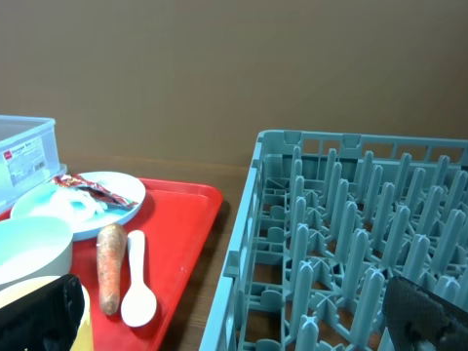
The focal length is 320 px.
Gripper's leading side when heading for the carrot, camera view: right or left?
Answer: left
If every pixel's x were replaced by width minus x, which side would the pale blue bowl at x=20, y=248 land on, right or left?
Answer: right
